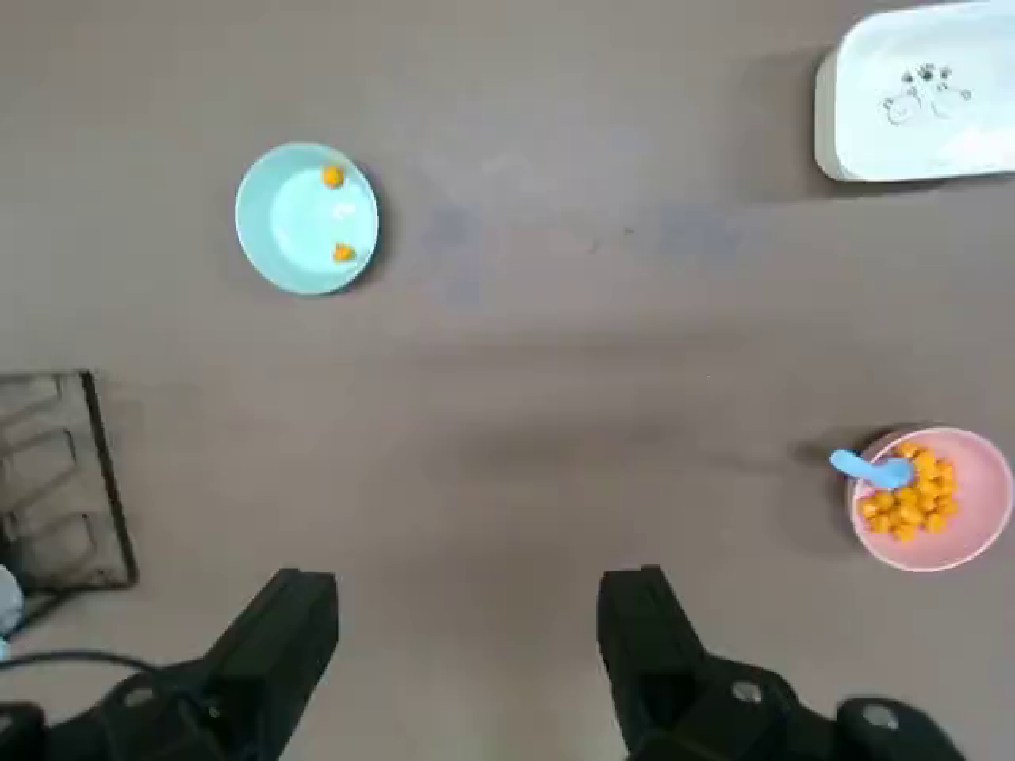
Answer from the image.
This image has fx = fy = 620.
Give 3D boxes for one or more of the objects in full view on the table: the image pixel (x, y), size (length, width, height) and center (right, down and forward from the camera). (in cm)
light blue bowl: [289, 224], [12.0, 11.1, 3.6], [-16.9, -13.7, 52.9] cm

